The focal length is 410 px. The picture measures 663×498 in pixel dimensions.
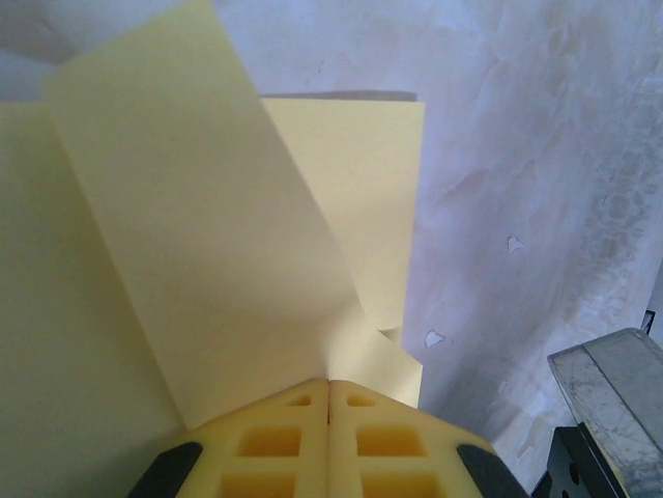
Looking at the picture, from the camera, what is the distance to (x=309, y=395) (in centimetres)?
8.3

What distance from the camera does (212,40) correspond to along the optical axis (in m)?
0.056

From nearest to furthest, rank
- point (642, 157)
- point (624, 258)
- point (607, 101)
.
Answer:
1. point (607, 101)
2. point (642, 157)
3. point (624, 258)

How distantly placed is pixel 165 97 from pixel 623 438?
0.105 metres

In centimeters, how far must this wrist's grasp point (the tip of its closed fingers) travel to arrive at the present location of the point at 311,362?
1.2

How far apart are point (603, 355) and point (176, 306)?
9.9cm

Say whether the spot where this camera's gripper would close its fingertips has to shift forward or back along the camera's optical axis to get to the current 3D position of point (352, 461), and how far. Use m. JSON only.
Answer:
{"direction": "back", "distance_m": 0.033}

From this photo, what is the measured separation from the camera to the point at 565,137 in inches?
6.14

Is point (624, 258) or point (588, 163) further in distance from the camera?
point (624, 258)

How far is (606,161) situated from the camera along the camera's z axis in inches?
8.02

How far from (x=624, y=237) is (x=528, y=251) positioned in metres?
0.179

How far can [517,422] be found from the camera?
218 mm

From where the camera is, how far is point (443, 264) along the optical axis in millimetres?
117

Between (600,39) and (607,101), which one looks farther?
(607,101)

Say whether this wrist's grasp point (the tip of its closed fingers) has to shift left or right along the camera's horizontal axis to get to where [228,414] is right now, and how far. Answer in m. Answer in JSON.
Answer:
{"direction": "left", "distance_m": 0.018}

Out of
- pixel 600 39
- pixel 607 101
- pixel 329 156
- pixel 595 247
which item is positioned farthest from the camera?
pixel 595 247

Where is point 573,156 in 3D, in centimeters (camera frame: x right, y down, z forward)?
(10.4, -4.0, 16.8)

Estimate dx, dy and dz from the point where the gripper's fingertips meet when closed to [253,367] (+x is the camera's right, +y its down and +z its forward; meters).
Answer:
(-0.014, -0.012, -0.017)

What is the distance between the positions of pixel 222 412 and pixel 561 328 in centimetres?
22.0

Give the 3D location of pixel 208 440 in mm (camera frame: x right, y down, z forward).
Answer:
(-19, 31, 66)

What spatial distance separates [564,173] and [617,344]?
0.091 m

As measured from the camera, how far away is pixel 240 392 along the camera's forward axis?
0.251 feet

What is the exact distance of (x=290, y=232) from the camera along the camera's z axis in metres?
0.075

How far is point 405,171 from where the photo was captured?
9.3 cm

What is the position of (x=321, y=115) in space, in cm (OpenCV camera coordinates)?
(-0.1, -2.4, 7.3)

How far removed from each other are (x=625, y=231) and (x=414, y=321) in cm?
25.1

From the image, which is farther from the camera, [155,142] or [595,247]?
[595,247]
